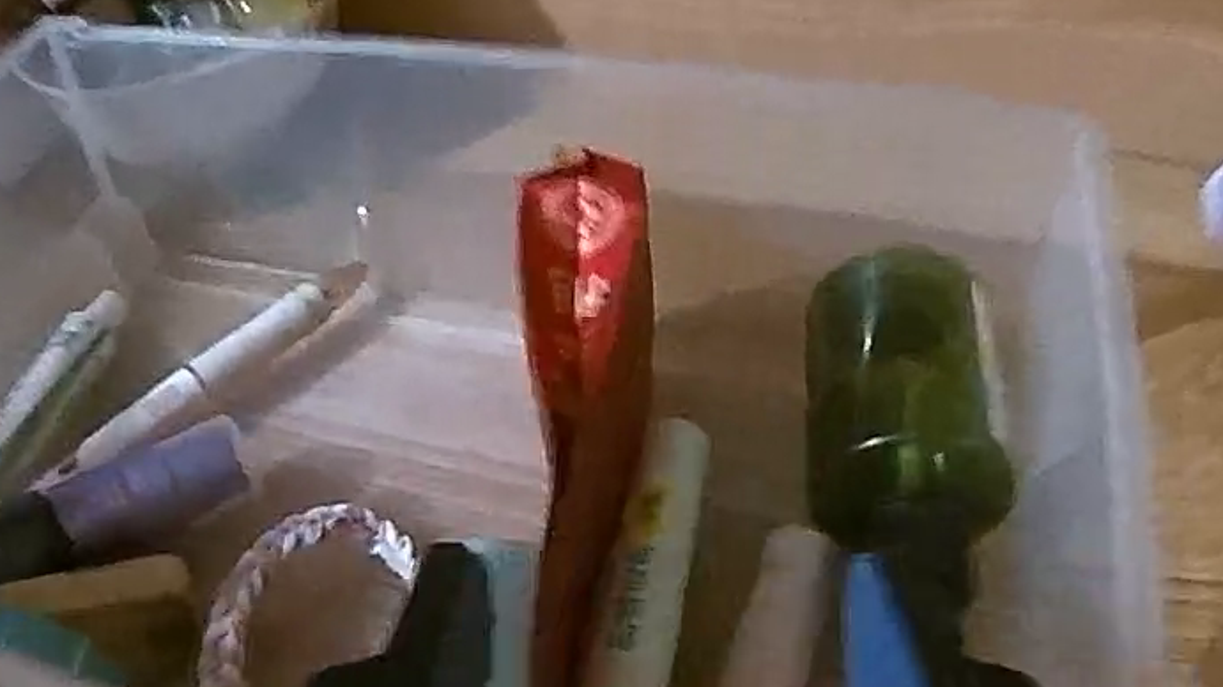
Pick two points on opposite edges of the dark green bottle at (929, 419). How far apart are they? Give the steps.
Real span: about 3.8 cm
Edges: (808, 422), (1001, 418)
Apparent span = sqrt((1001 - 808)^2 + (422 - 418)^2) = 193 px
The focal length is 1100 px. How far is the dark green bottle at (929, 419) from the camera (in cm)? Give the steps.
Depth = focal length * real span / apparent span = 1100 * 3.8 / 193 = 21.7 cm
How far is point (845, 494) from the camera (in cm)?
20.6
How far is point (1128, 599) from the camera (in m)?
0.132
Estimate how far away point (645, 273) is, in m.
0.210
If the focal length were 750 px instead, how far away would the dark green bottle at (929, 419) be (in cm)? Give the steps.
Depth = focal length * real span / apparent span = 750 * 3.8 / 193 = 14.8 cm
